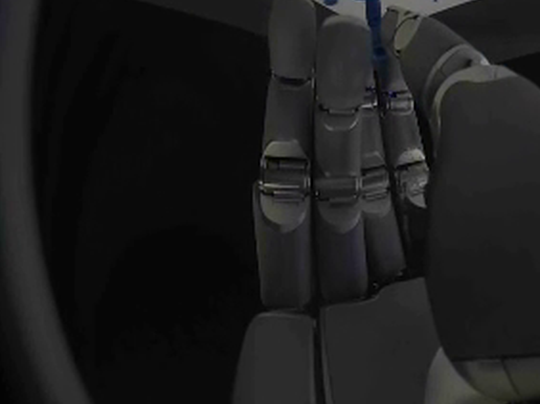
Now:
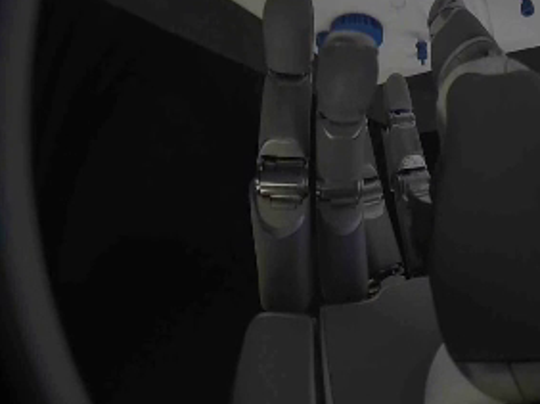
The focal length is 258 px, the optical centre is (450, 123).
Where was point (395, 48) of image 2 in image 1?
out of view
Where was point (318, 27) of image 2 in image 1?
out of view
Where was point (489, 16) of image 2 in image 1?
out of view
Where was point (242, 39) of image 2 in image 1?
out of view
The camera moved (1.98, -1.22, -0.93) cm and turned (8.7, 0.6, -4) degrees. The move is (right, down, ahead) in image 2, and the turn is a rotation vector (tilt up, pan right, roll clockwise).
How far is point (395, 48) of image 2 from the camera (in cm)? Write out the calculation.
Same point in image 1: out of view, so can't triangulate
Estimated depth ≈ 32.3 cm
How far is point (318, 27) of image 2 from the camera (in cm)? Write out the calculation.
Same point in image 1: out of view, so can't triangulate
Estimated depth ≈ 25.3 cm
